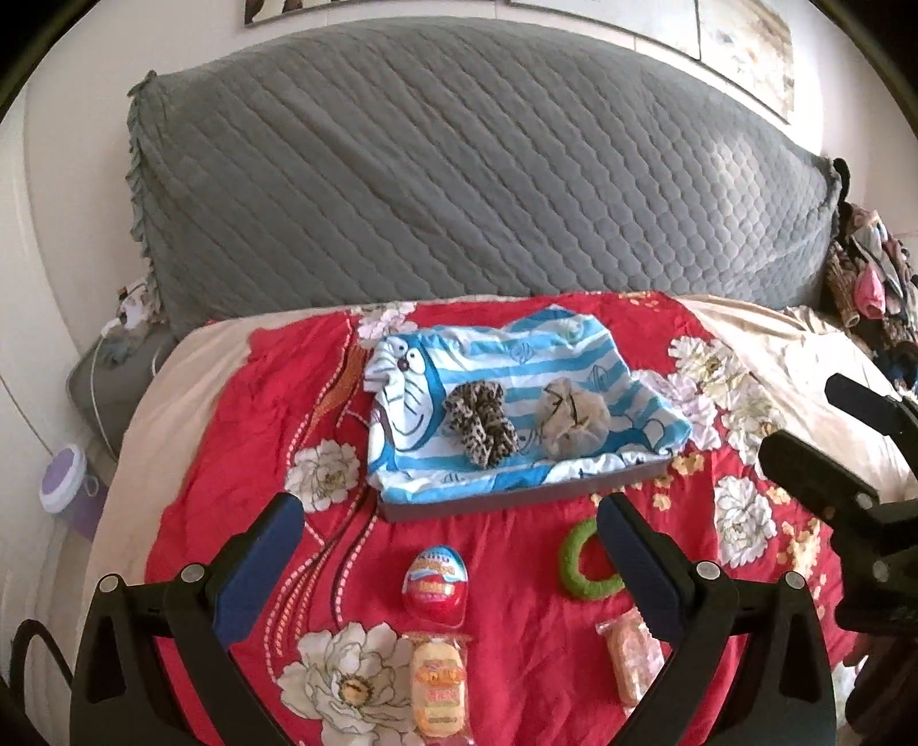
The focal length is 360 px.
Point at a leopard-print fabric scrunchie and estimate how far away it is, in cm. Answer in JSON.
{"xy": [473, 405], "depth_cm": 39.6}
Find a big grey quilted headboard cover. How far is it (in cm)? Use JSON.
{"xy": [403, 159], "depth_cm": 51.1}
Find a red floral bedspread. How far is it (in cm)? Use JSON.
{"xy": [288, 423], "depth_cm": 39.0}
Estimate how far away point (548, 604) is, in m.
0.253
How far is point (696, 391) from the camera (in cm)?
41.4
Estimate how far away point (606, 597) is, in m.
0.247
